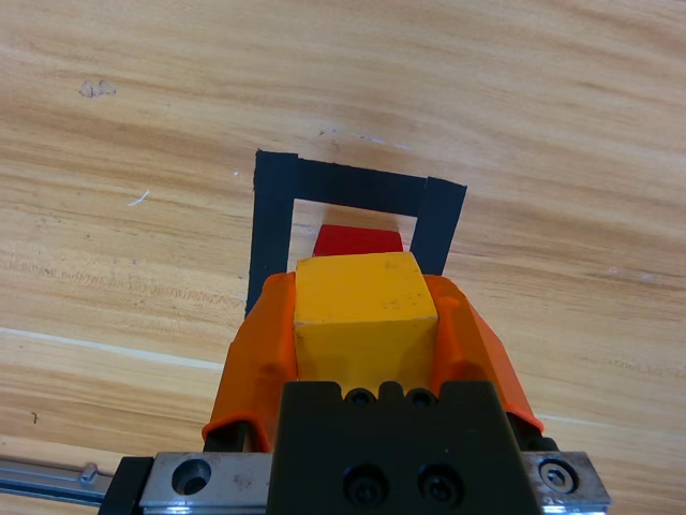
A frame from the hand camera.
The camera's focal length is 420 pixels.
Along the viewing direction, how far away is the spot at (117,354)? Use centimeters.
I'd estimate 25.5 cm.
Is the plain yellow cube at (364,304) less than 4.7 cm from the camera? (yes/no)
No.
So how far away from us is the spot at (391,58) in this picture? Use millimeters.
It's 182 mm away.
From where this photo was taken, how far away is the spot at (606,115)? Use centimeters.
Around 18.6 cm.
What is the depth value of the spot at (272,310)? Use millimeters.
About 116 mm from the camera.
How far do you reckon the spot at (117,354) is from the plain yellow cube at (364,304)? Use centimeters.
Best guess: 20.4 cm.
